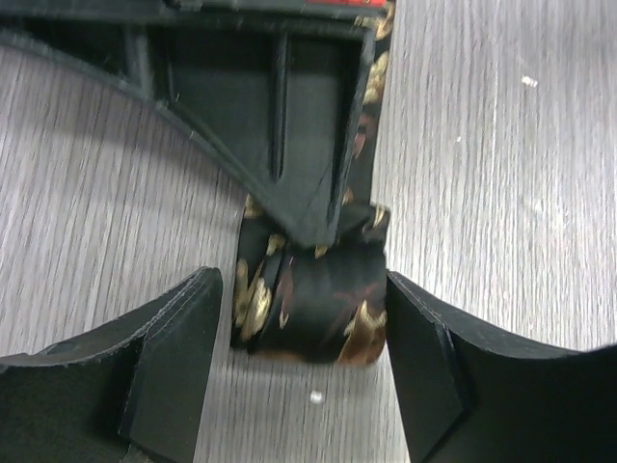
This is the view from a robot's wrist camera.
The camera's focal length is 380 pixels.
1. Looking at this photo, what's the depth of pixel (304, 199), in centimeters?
It's about 13.1 cm away.
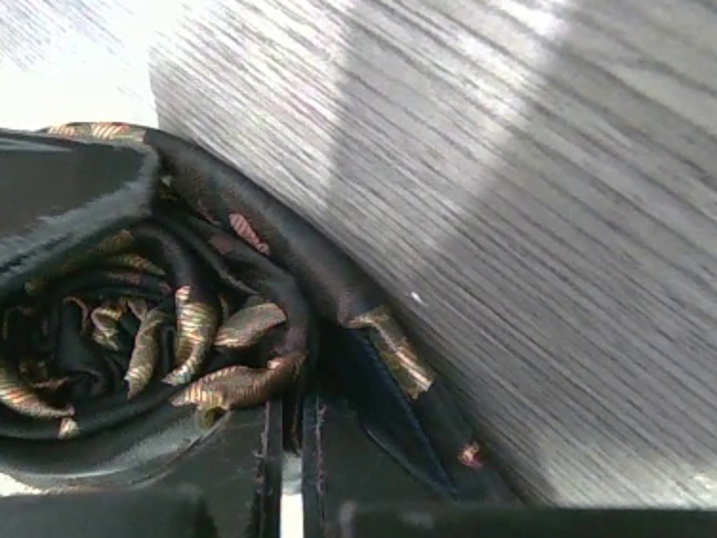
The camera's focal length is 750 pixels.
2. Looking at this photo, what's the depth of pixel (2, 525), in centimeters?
It's about 3.3 cm away.
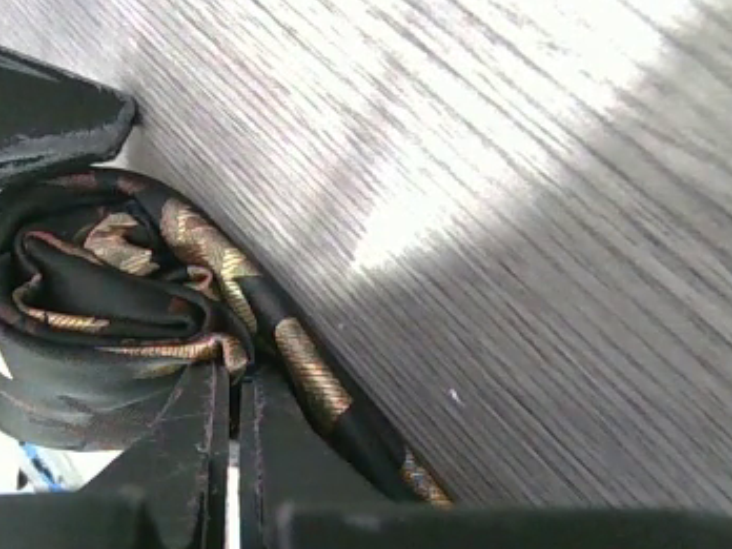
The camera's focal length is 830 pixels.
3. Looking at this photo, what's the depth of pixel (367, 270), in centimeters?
It's about 11.9 cm away.
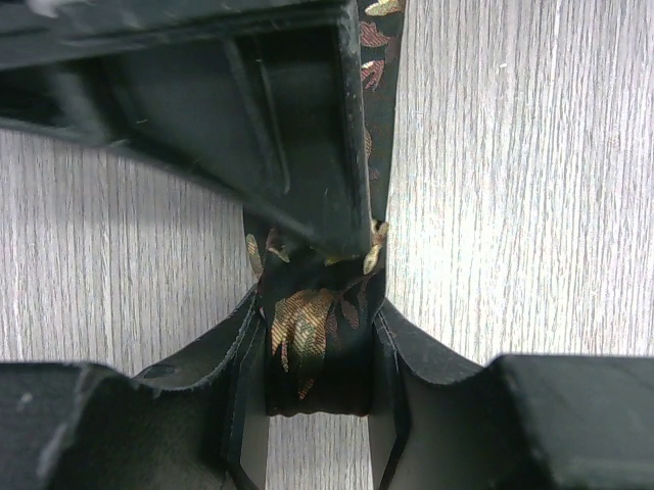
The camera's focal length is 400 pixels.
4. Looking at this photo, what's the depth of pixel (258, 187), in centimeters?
It's about 10.2 cm away.
